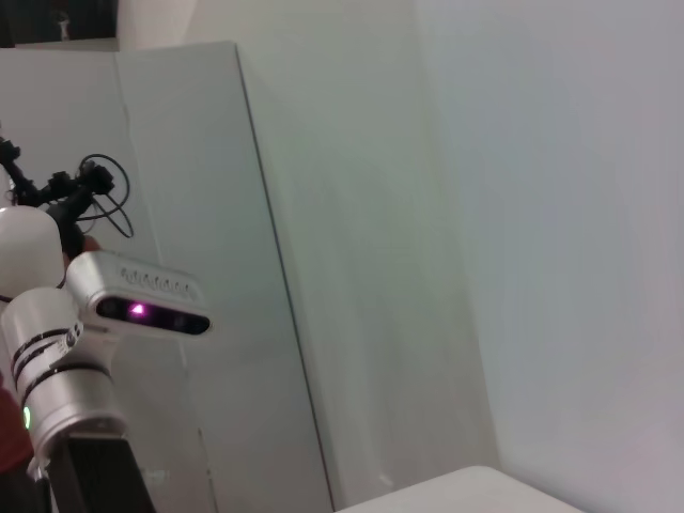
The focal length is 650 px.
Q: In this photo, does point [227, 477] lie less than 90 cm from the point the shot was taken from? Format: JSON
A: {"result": false}
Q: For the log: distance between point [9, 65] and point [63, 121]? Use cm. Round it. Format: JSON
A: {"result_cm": 19}
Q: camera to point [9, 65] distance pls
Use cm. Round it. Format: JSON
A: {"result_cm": 168}
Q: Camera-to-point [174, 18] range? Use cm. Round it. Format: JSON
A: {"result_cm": 239}
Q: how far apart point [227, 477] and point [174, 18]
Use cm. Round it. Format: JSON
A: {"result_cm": 162}
